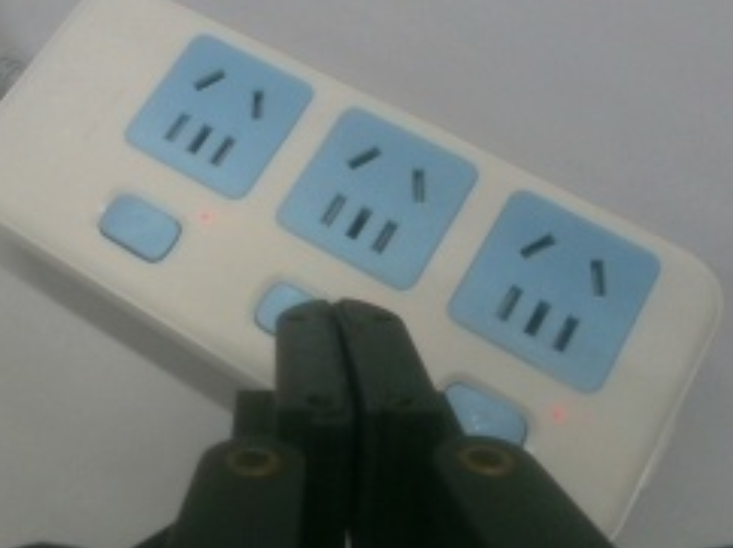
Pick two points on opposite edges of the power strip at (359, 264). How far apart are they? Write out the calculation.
Real size ≈ 16.3 cm
Opposite edges: (9, 95), (674, 417)
Size in the image = √((674 - 9)² + (417 - 95)²) = 739 px
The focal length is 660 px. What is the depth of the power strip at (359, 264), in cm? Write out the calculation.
Depth = focal length · real size / size in the image = 660 · 16.3 / 739 = 14.6 cm
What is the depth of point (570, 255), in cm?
13.7
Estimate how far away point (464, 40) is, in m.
0.186
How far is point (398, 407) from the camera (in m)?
0.077
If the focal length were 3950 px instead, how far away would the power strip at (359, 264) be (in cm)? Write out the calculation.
Depth = focal length · real size / size in the image = 3950 · 16.3 / 739 = 87.1 cm
